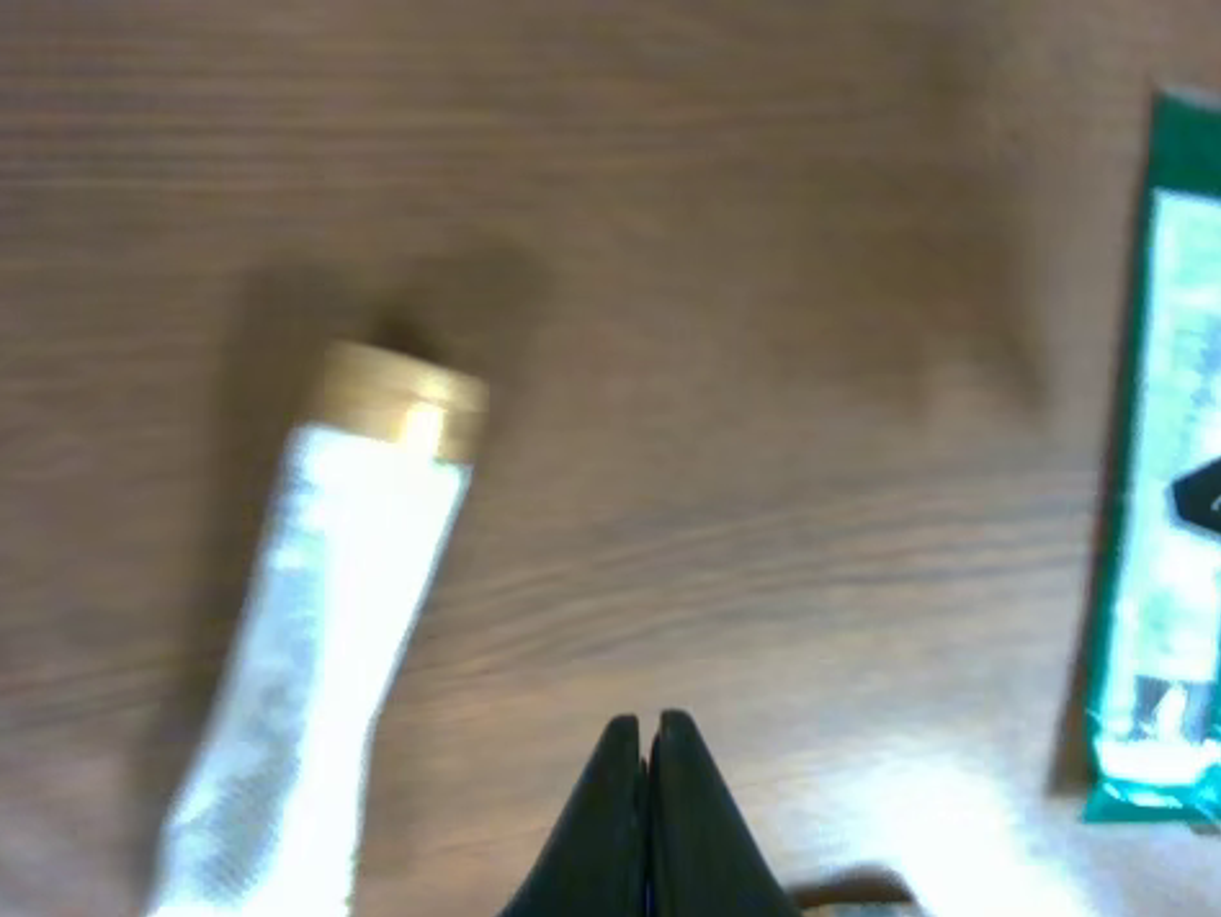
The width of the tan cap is 24 mm.
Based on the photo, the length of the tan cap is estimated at 46 mm.
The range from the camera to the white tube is 243 mm.
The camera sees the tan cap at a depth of 236 mm.
